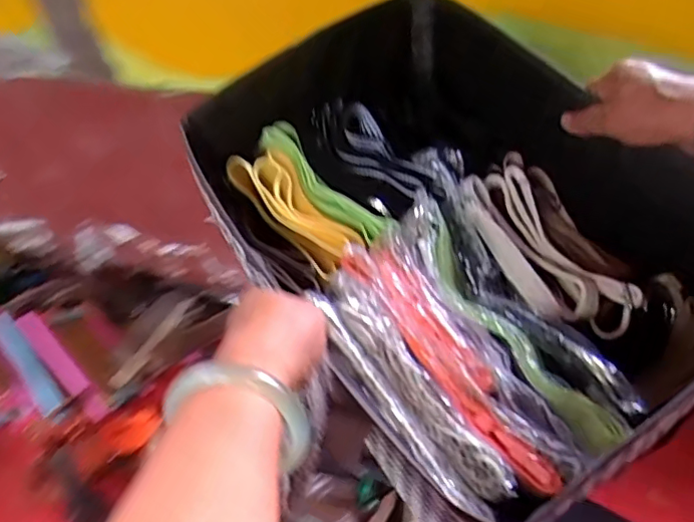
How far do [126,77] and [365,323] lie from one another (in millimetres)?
884

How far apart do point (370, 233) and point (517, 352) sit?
17.0 cm

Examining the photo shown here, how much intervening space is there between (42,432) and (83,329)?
213 millimetres

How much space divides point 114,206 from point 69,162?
0.424 ft

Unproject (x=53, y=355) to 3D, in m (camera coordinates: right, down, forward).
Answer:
(-0.501, 0.162, 0.965)

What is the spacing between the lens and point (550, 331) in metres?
0.414

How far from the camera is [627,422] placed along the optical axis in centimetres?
36.4

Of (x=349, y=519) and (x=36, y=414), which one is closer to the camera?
(x=349, y=519)

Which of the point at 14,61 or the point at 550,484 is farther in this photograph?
the point at 14,61

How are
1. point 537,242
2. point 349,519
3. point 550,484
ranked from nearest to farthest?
point 550,484, point 537,242, point 349,519

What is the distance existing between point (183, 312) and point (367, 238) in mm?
843

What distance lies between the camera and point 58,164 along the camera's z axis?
1.236 metres

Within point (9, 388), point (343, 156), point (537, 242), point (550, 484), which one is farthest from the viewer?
point (9, 388)

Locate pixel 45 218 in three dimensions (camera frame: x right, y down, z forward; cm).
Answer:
(-71.0, -10.0, 133.1)

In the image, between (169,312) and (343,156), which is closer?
(343,156)

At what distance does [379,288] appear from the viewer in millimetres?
450

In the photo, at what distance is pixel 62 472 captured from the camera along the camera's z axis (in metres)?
0.822

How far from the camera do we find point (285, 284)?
480mm

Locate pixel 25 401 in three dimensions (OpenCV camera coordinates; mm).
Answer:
(-538, 234, 945)

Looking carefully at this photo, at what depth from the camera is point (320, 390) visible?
337mm

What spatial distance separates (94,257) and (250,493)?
1.252 meters

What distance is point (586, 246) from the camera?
529 mm

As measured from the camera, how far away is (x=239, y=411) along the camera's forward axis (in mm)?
264
